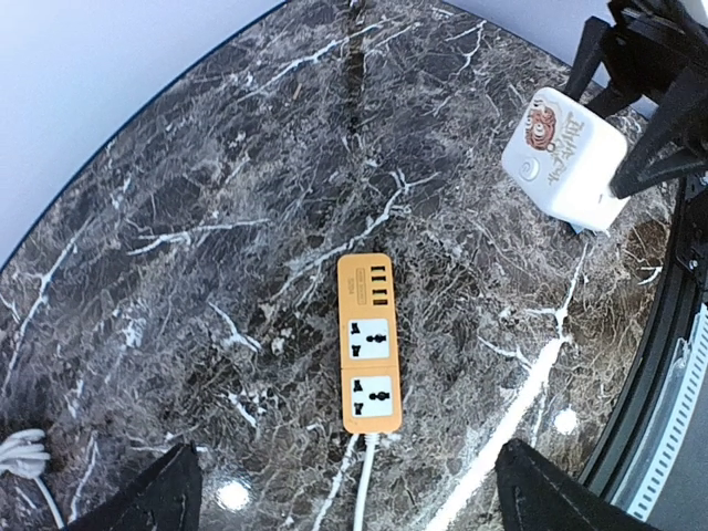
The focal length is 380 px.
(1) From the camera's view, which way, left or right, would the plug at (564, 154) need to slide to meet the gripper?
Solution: left
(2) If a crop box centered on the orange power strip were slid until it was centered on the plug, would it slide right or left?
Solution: right
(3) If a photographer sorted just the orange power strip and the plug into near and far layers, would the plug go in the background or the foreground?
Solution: the foreground
